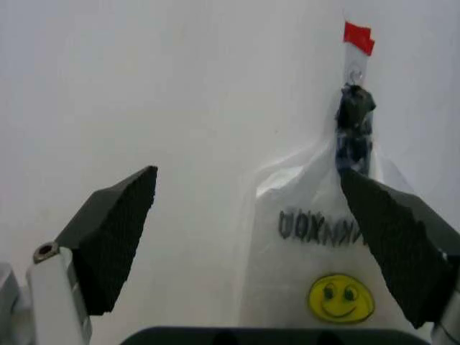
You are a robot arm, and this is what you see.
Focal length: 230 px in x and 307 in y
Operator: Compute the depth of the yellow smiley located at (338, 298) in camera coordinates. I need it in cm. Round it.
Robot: The estimated depth of the yellow smiley located at (338, 298) from the camera is 38 centimeters.
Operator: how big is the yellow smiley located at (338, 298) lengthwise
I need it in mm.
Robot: The true length of the yellow smiley located at (338, 298), not its pixel size, is 107 millimeters.
